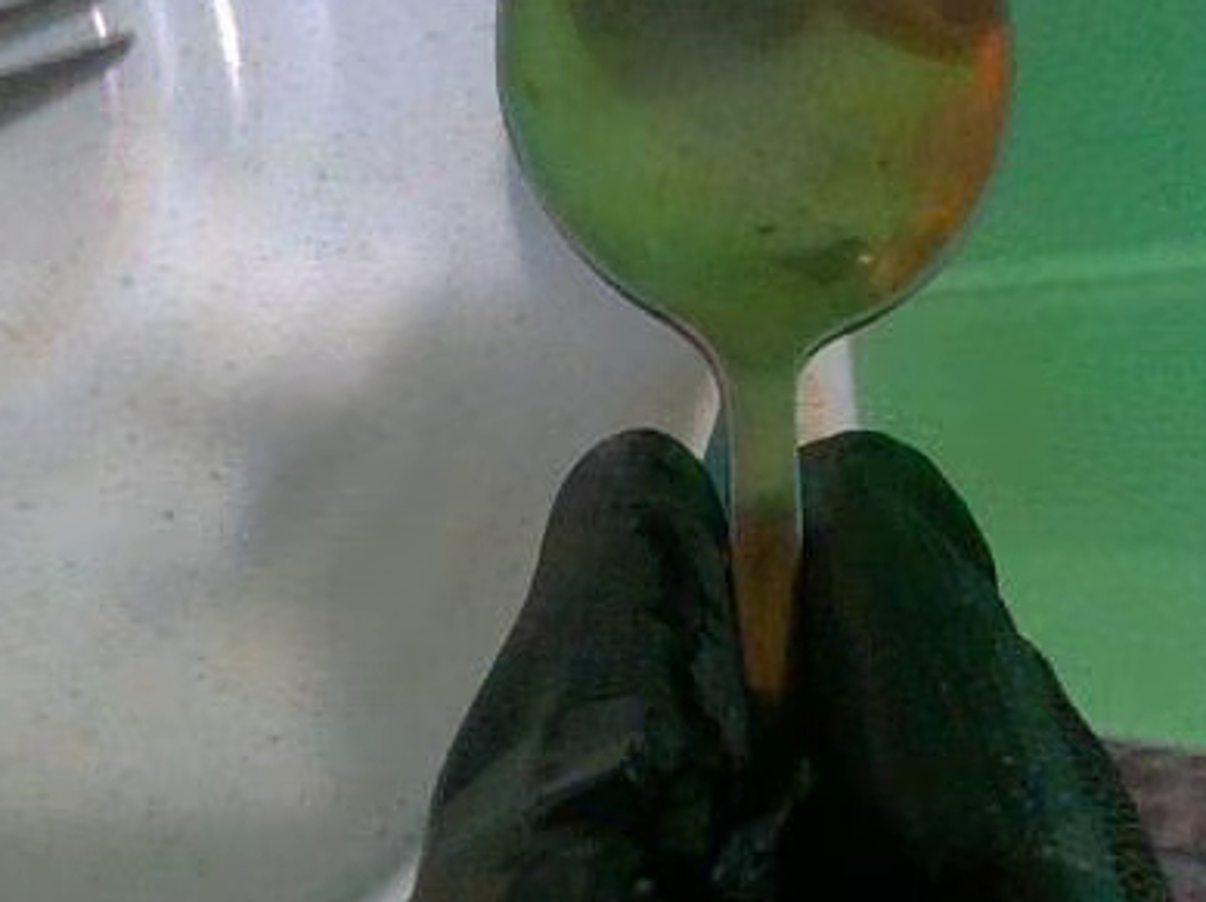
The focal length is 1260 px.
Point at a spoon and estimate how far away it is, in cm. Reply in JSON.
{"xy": [758, 41], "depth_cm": 11.0}
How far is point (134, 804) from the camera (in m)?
0.113
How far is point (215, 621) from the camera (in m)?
0.126
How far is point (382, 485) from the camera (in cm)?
13.4
